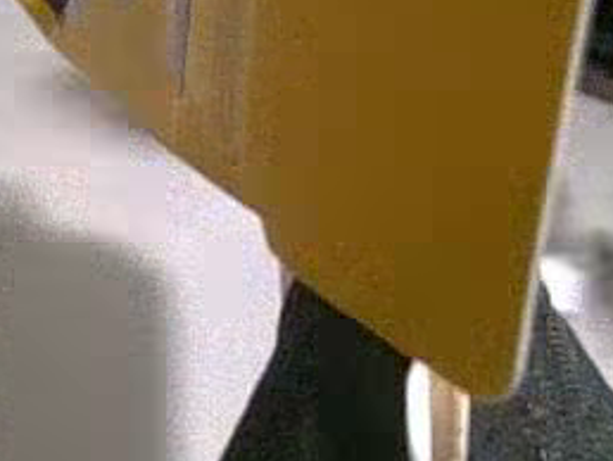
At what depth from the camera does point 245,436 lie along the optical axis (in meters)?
0.07

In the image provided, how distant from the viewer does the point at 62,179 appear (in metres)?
0.28

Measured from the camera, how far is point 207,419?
8.48 inches

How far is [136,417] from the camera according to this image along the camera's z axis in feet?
0.67

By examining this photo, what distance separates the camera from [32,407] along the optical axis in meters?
0.19

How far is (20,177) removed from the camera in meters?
0.28

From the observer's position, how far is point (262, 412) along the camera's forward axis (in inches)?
2.67

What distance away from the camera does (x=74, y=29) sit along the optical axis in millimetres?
155
